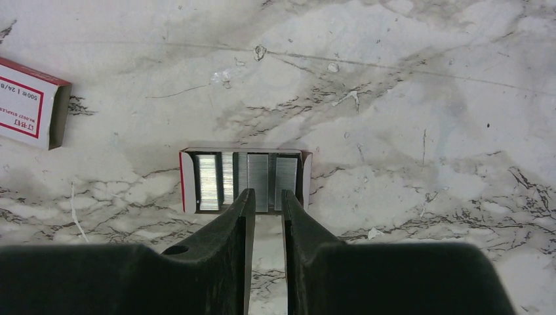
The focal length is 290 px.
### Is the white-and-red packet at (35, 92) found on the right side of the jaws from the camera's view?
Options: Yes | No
No

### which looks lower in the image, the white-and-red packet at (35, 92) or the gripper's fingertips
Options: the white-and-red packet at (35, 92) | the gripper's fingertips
the gripper's fingertips

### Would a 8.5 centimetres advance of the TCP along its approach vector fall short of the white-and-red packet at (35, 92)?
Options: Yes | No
No

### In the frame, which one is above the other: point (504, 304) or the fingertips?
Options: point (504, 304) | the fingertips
the fingertips

